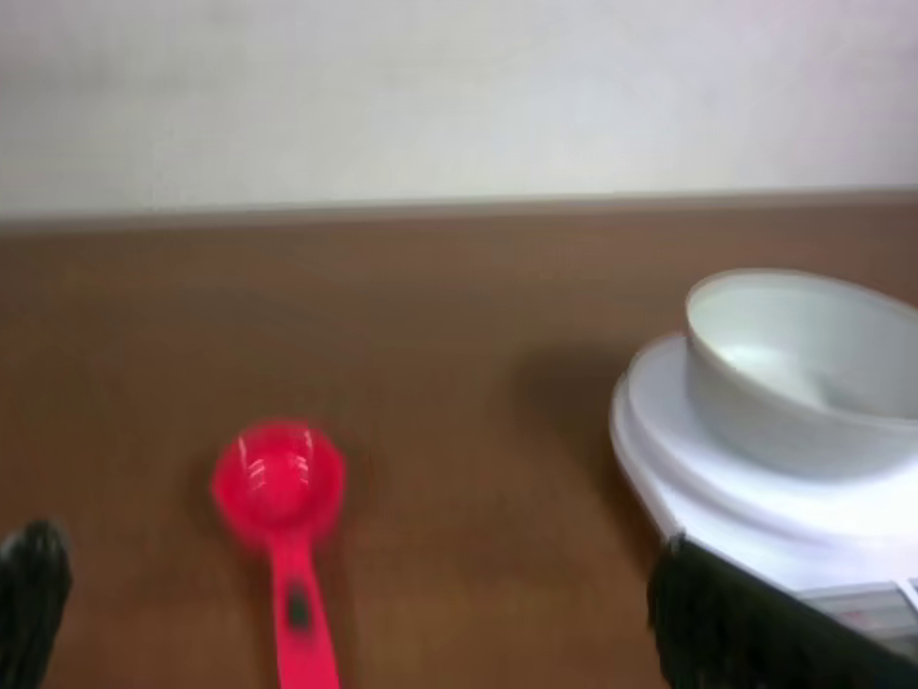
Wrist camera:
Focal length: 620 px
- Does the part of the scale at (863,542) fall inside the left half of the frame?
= no
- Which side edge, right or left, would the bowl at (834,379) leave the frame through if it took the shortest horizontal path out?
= right
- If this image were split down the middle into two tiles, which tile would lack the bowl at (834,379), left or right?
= left
